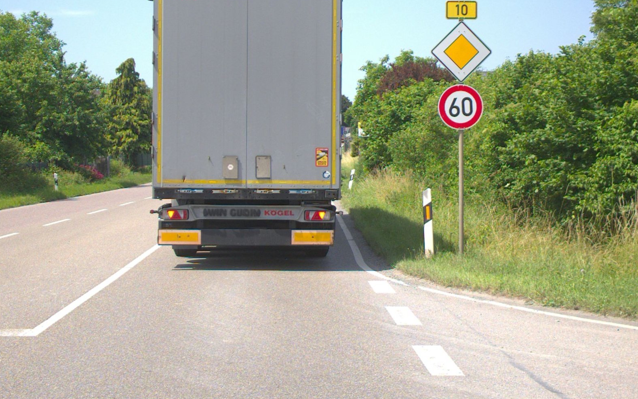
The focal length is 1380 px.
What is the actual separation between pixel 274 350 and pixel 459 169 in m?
30.8

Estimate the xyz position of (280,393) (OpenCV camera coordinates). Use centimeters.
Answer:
(-25, 127, 911)

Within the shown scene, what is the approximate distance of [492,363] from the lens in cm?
1054

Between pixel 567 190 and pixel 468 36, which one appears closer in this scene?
pixel 468 36

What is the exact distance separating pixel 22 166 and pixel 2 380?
45.5m

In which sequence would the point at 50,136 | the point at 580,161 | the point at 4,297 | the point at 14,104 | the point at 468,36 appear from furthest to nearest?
the point at 50,136
the point at 14,104
the point at 580,161
the point at 468,36
the point at 4,297

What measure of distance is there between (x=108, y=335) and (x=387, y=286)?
536 centimetres

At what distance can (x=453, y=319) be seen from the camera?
13.3 m

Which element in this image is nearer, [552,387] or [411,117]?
[552,387]

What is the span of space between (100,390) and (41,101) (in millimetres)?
61639

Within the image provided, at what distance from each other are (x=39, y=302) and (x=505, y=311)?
4.84 meters

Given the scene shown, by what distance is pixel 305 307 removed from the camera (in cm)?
1427

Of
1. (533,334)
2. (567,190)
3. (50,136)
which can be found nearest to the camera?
(533,334)

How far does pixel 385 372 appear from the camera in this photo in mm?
10151

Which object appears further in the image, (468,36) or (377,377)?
(468,36)

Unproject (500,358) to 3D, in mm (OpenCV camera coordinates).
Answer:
(1406, 1218, 10741)

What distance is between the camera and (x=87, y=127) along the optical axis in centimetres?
6801

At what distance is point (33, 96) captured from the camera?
6752 centimetres

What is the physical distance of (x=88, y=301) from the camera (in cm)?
1460

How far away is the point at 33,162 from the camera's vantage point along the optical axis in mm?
55067

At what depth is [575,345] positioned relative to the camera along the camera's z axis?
11.6 m

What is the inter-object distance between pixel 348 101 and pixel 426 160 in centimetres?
3062

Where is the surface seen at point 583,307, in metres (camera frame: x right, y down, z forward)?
(2.64, 1.08, 13.91)
